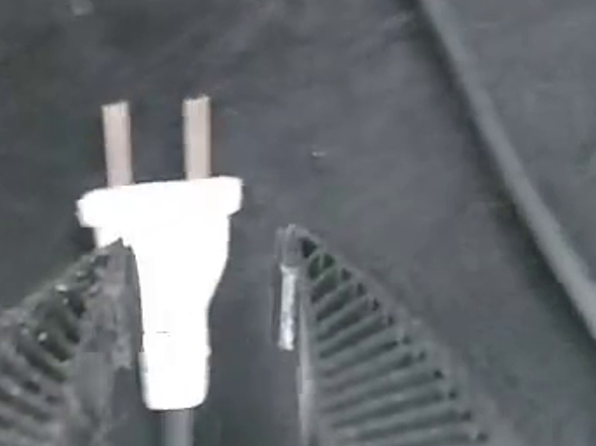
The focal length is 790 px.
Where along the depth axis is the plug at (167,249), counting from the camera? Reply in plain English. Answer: Its depth is about 123 millimetres.
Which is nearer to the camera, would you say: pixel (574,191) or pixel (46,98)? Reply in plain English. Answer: Pixel (46,98) is closest.
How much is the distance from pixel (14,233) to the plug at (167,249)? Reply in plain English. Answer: approx 28 millimetres
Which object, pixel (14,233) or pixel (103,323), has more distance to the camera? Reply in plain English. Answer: Pixel (14,233) is deeper.
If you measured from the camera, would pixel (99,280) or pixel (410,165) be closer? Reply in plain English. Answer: Pixel (99,280), I think.
